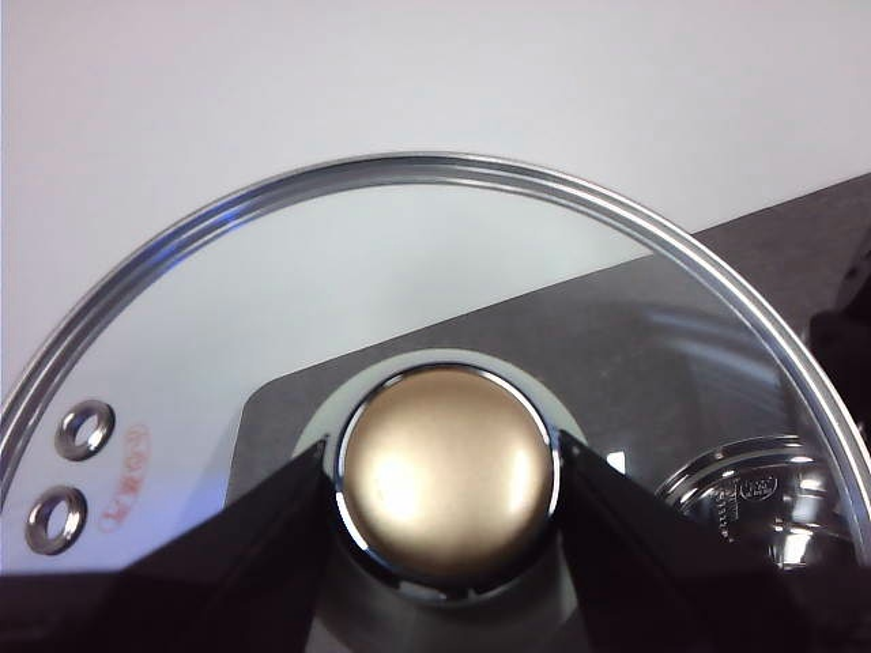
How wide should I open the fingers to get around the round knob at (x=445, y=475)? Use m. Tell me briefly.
The real width of the round knob at (x=445, y=475) is roughly 0.037m.
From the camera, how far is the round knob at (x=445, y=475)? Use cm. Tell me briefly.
The round knob at (x=445, y=475) is at a depth of 10.3cm.
